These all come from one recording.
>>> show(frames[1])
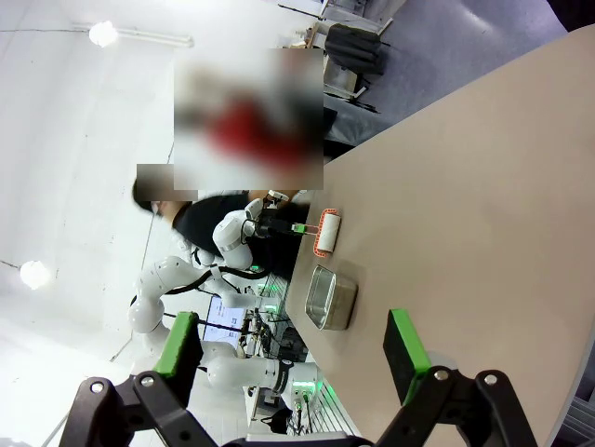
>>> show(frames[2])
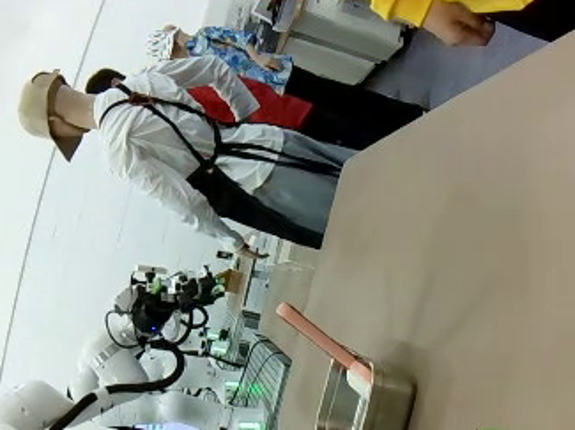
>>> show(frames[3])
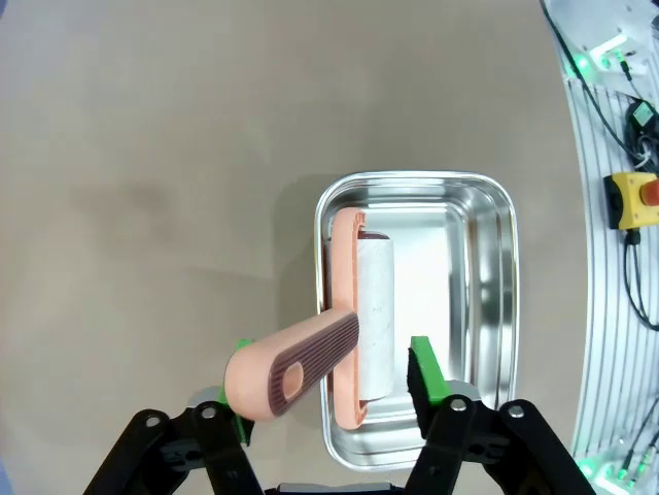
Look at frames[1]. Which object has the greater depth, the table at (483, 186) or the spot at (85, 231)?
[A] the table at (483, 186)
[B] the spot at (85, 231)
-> B
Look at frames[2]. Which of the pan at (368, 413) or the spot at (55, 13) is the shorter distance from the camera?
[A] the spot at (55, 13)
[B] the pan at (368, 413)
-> B
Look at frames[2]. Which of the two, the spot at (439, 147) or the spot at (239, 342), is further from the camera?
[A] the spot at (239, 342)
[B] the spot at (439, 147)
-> A
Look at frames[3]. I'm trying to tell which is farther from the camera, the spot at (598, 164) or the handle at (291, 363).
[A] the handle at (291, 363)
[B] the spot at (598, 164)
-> B
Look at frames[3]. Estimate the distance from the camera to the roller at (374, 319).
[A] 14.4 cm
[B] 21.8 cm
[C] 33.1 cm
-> B
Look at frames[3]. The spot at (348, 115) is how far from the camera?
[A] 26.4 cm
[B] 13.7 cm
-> A
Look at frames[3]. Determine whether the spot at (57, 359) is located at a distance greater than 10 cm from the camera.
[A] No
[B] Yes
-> B
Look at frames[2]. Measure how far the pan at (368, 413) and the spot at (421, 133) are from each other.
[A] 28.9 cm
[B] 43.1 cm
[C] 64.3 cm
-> B
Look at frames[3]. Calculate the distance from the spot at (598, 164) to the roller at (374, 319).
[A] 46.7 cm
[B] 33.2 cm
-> A
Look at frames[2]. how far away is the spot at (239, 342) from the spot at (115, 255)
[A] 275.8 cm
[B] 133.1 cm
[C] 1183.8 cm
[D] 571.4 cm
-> B
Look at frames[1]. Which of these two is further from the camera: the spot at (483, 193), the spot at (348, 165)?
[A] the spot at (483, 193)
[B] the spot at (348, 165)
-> B
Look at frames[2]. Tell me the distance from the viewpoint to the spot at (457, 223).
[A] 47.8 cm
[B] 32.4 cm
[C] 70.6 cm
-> C
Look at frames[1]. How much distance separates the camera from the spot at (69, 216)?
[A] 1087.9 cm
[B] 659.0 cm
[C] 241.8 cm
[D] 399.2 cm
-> D
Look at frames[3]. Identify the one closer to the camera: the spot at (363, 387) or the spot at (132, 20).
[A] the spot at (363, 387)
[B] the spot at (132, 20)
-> A
